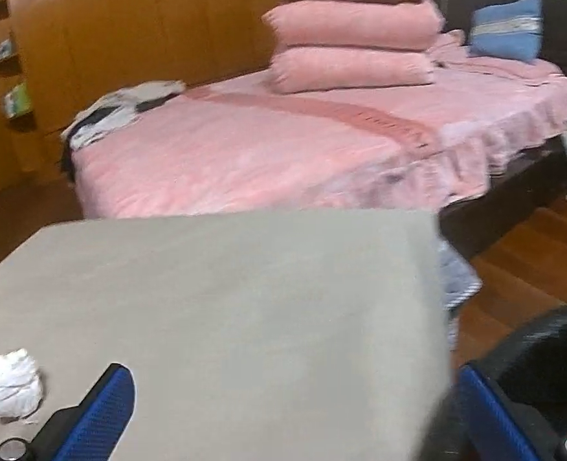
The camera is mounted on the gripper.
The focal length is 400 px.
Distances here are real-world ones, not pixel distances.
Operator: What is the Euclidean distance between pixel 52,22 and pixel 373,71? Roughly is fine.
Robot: Straight line: 2.6 m.
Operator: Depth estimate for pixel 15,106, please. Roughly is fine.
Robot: Its depth is about 2.6 m.
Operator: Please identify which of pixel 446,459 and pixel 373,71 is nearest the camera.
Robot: It's pixel 446,459.
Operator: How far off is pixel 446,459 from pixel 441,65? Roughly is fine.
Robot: Approximately 1.9 m.
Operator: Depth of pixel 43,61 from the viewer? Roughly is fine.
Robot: Its depth is about 2.5 m.
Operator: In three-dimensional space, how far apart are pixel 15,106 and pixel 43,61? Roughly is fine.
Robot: I get 0.4 m.
